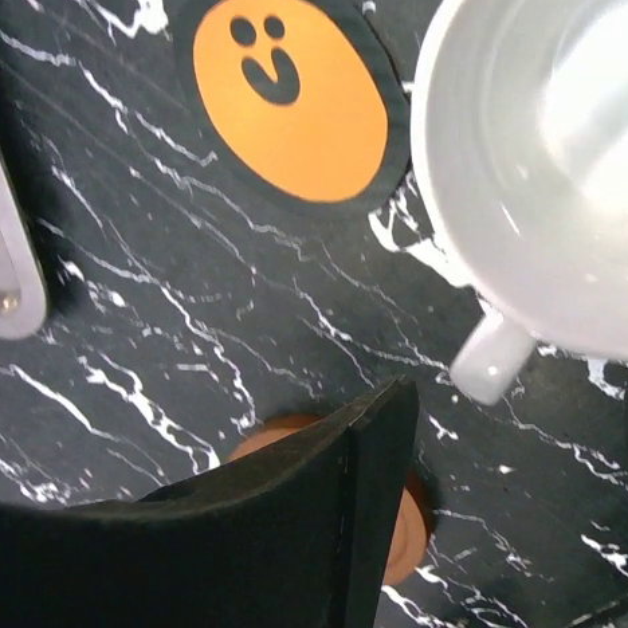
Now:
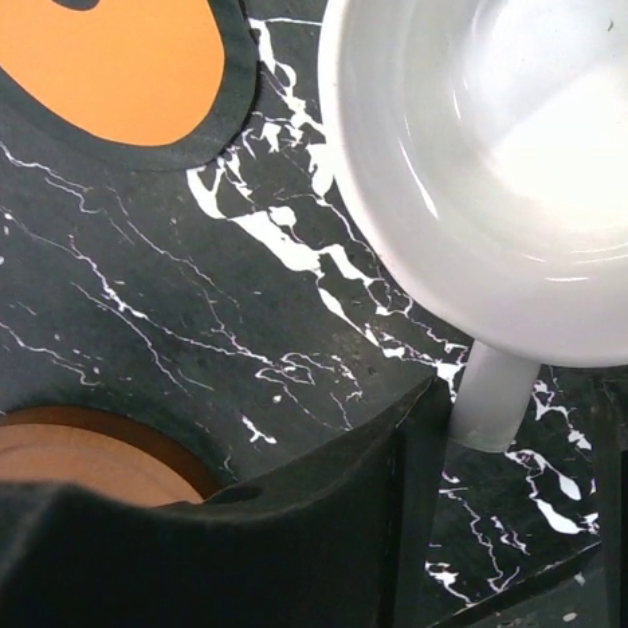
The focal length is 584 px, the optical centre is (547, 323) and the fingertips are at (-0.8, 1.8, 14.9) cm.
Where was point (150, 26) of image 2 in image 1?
[333, 107]
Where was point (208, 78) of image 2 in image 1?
[377, 139]
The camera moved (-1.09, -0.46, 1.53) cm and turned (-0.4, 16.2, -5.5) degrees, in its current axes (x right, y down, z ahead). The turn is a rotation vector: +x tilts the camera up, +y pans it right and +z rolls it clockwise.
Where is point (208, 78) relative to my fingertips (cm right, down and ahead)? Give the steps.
Same point in image 1: (377, 139)
Lens distortion: small, but the shift is too small to rely on once the turn is undone
Depth by eye ≈ 16.6 cm
Right of the camera ≈ -9.8 cm
Down from the camera ≈ -7.0 cm
Offset = (right, down, depth) − fingertips = (-9.8, -7.0, 16.6) − (-0.8, 1.8, 14.9) = (-9.0, -8.8, 1.7) cm
Would the fingertips close on that exact spot? no
